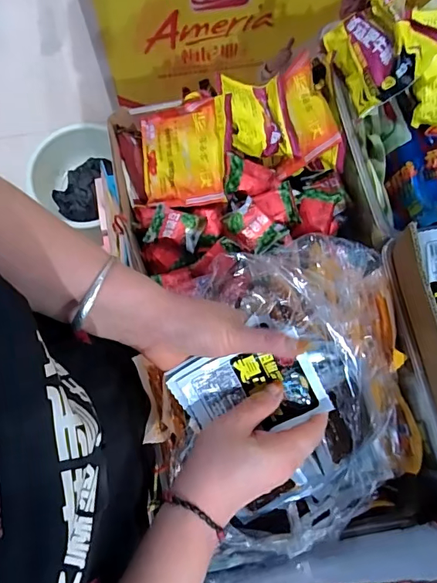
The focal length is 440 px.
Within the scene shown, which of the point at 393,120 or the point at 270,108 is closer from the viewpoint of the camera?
the point at 393,120

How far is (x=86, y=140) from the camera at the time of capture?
1329 mm

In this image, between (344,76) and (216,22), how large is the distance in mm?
613

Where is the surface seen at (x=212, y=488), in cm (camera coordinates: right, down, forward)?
(-0.4, 14.4, 32.2)

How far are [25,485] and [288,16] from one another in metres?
1.108

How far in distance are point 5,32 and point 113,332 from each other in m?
1.742

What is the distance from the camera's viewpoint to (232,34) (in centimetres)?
103.1

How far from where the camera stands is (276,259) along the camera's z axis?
496 mm

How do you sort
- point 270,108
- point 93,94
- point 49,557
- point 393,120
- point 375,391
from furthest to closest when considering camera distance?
point 93,94
point 270,108
point 393,120
point 375,391
point 49,557

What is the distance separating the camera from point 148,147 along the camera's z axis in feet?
1.964

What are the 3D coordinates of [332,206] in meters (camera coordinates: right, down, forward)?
(0.142, -0.106, 0.554)

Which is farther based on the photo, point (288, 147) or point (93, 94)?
point (93, 94)

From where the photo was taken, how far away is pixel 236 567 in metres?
0.477

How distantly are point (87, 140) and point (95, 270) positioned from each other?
1.119 m

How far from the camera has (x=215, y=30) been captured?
101.5cm

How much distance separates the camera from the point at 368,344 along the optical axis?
1.596 ft

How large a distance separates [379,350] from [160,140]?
1.248 ft

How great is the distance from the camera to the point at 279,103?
0.596 meters

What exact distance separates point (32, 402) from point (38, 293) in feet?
0.441

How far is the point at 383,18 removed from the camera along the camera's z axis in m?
0.473

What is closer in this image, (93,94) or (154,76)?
(154,76)

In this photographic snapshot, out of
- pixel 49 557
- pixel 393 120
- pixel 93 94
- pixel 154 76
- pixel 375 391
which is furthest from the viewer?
pixel 93 94

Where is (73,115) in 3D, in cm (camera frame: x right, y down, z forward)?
(-54.9, -66.7, 165.5)
